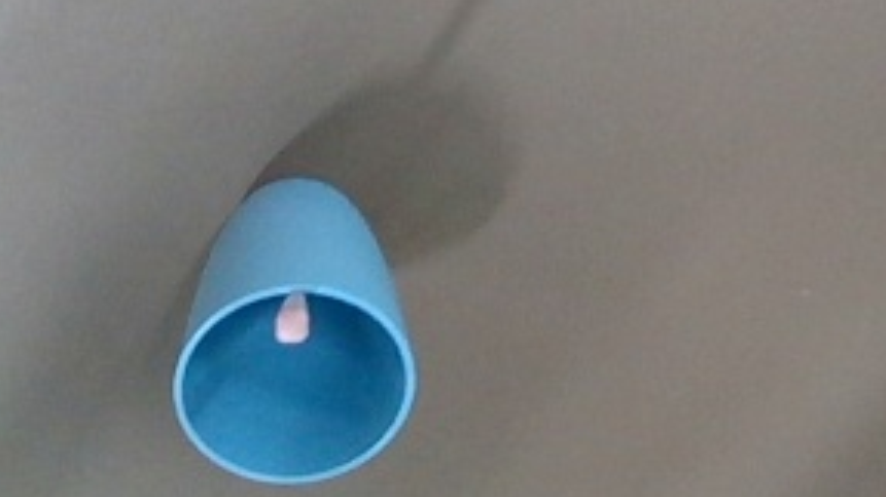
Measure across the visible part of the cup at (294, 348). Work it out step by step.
True size ~ 11.6 cm
Edge pixels: (294, 177), (294, 483)
Size in the image = 483 - 177 = 306 px
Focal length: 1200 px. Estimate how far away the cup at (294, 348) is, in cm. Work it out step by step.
Distance from the camera = focal length * true size / size in the image = 1200 * 11.6 / 306 = 45.5 cm
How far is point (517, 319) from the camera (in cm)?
51.5
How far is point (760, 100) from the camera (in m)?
0.49
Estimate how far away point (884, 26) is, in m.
0.48
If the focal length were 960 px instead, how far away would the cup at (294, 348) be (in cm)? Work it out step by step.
Distance from the camera = focal length * true size / size in the image = 960 * 11.6 / 306 = 36.4 cm
